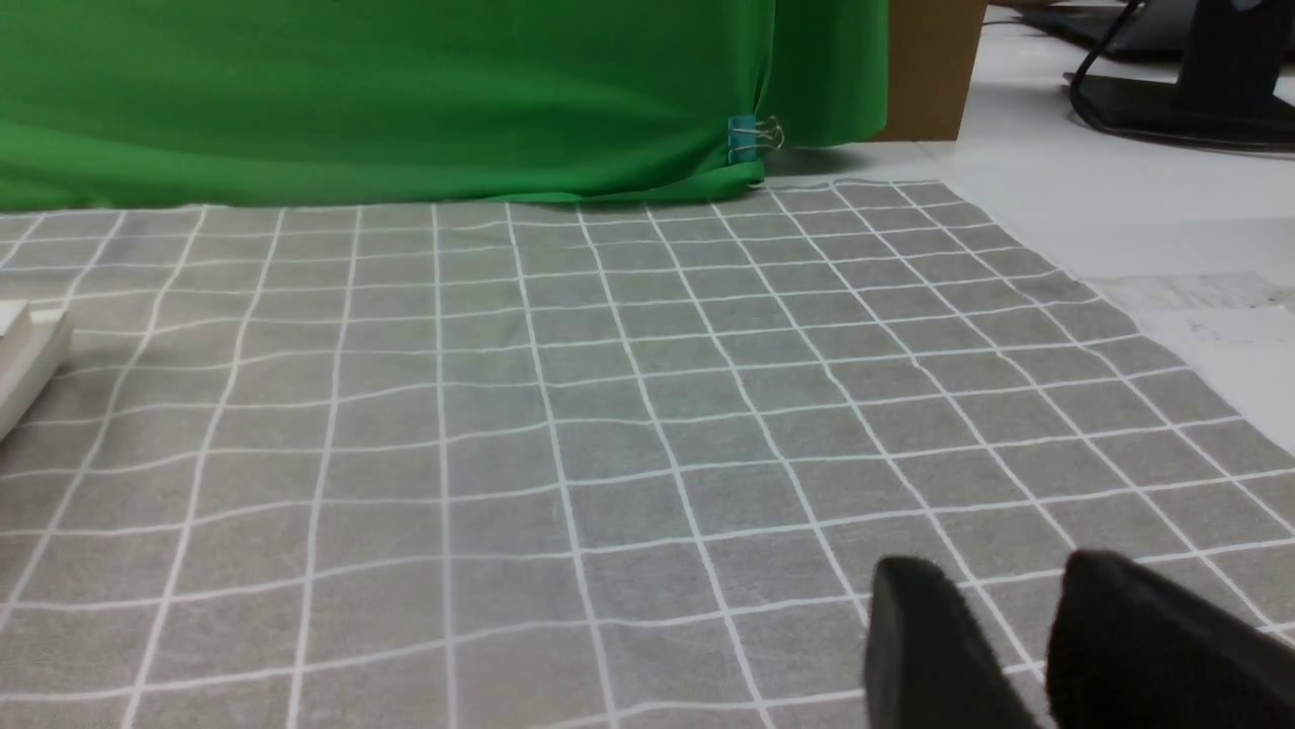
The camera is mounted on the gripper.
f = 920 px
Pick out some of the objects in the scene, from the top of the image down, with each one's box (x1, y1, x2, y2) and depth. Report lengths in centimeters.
- brown cardboard box: [874, 0, 986, 141]; 66.5 cm
- green cloth: [0, 0, 885, 210]; 53.5 cm
- black monitor stand: [1072, 0, 1295, 147]; 71.7 cm
- green cloth: [759, 0, 888, 147]; 60.2 cm
- blue binder clip: [727, 114, 761, 165]; 58.7 cm
- gray grid cloth: [0, 181, 1295, 729]; 35.9 cm
- white plastic object: [0, 301, 73, 439]; 37.9 cm

